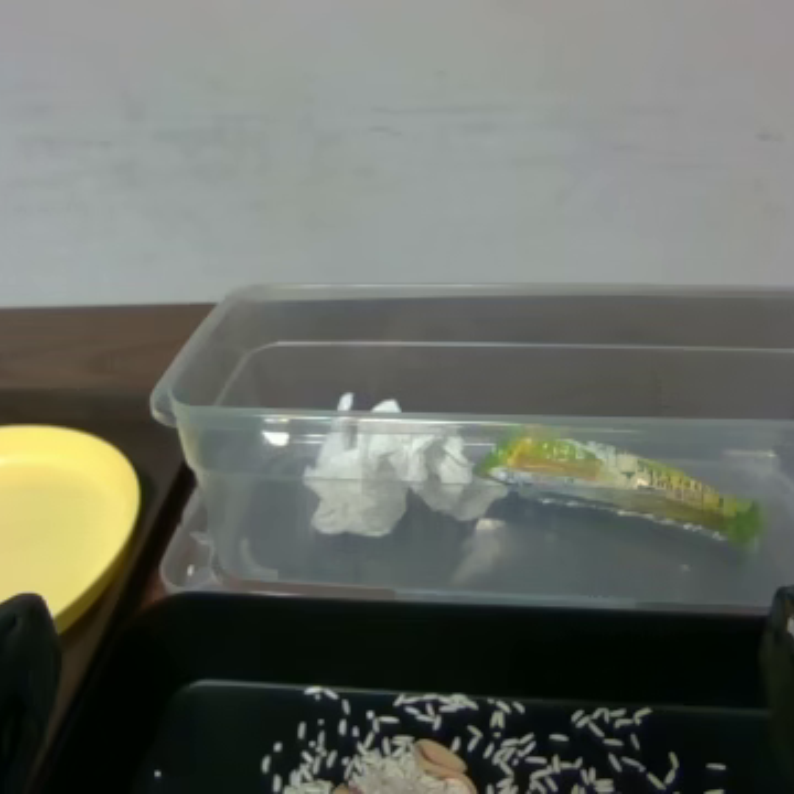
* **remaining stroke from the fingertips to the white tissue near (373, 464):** 18 cm.
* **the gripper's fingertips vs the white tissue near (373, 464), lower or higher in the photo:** Lower.
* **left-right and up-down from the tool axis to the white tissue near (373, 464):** 1 cm left and 7 cm down.
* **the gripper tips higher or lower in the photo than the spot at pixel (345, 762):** Higher.
